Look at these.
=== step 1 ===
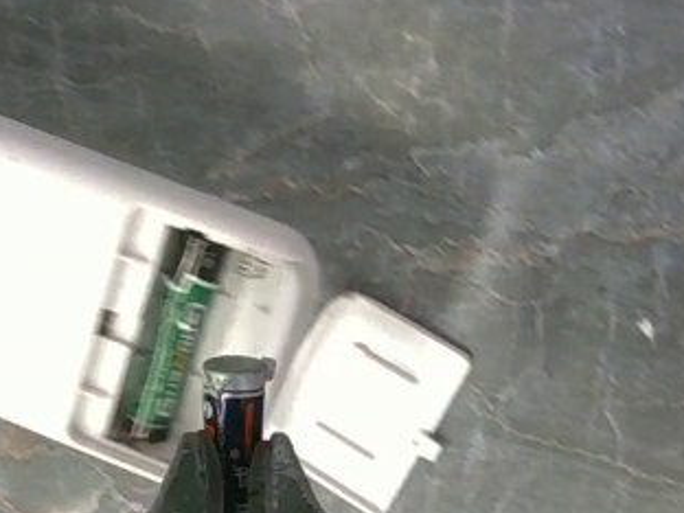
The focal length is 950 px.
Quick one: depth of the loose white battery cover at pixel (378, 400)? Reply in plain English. The camera is separated from the loose white battery cover at pixel (378, 400) by 8.8 in.
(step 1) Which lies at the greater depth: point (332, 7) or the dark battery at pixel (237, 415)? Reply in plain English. Of the pair point (332, 7) and the dark battery at pixel (237, 415), the one farther out is point (332, 7).
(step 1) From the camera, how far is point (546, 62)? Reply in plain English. The distance between the lens and point (546, 62) is 7.9 in.
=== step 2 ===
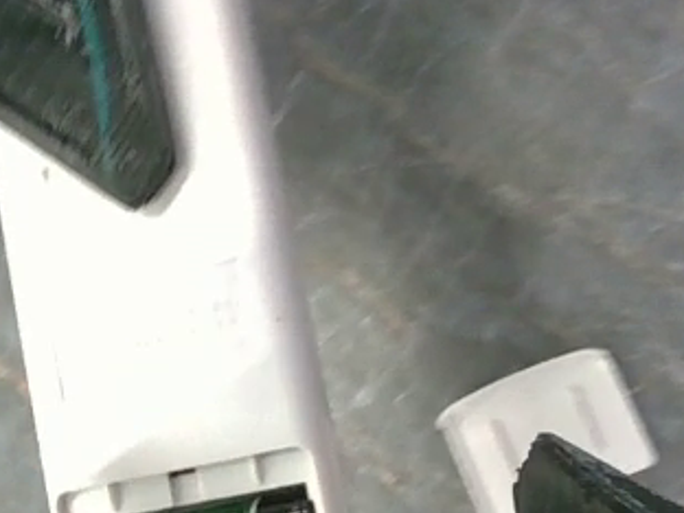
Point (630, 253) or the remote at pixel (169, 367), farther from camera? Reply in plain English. Of the two, point (630, 253) and the remote at pixel (169, 367), the farther is point (630, 253).
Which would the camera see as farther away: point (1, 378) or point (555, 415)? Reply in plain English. Between point (1, 378) and point (555, 415), the object deeper in the scene is point (1, 378).
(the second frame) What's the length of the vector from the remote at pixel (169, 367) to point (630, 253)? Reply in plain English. distance from the remote at pixel (169, 367) to point (630, 253) is roughly 5.8 in
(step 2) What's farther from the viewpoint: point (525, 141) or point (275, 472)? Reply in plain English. Ranking point (525, 141) and point (275, 472) by depth, the farther comes out as point (525, 141).
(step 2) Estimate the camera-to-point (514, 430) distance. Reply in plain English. Point (514, 430) appears at a camera distance of 10.4 in.
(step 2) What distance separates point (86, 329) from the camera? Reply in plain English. Relative to the camera, point (86, 329) sits at a depth of 6.7 in.
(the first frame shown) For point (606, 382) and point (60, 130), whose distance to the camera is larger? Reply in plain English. Between point (606, 382) and point (60, 130), the more distant from the lens is point (60, 130).
